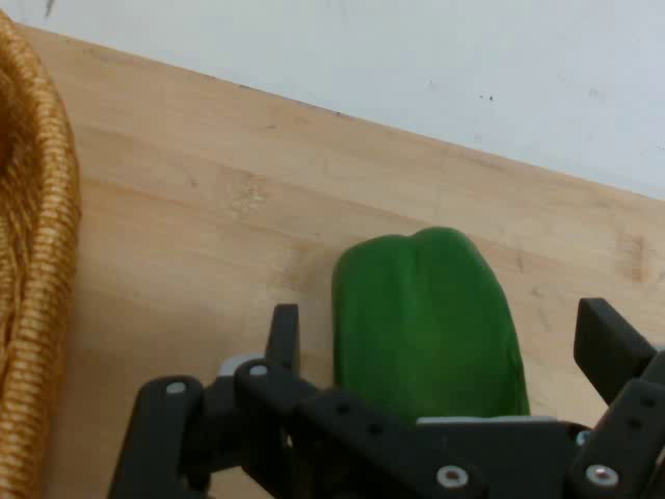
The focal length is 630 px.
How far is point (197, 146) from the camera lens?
294 millimetres

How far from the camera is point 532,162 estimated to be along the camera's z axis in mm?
322

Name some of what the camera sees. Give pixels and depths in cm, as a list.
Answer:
- basket [32,261]: 18.4 cm
- green pepper [427,317]: 20.1 cm

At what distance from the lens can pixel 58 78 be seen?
0.30 m

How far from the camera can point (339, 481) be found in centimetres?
11.1

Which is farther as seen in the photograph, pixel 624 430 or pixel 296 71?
pixel 296 71

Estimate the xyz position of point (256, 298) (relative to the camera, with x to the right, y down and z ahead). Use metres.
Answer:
(-0.032, 0.021, 0.263)

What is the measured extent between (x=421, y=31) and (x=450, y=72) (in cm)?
3.1

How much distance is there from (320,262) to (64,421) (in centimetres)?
11.7

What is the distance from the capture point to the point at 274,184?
0.942ft

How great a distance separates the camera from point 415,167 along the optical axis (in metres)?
0.29

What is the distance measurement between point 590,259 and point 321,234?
120 mm

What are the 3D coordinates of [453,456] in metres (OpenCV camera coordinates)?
(0.018, 0.032, 0.097)

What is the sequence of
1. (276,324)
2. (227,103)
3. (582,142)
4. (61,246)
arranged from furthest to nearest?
(582,142) > (227,103) > (61,246) > (276,324)

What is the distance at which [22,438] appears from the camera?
0.540ft

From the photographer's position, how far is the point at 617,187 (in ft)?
1.04

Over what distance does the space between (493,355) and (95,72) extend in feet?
0.76

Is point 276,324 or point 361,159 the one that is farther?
point 361,159
